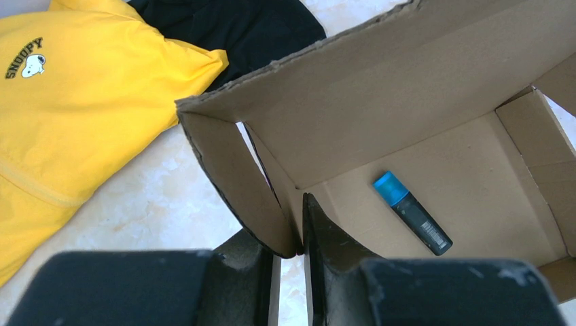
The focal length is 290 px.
Question: Camera distance of the black cloth at (263,30)? Reply in plain English.
Answer: 15.1 in from the camera.

Question: how wide the blue cap at (390,188) is? Reply in plain English.
Answer: 1.3 in

Question: Where along the depth axis is the blue cap at (390,188), counting from the camera? Reply in plain English.
Answer: That's 12.8 in.

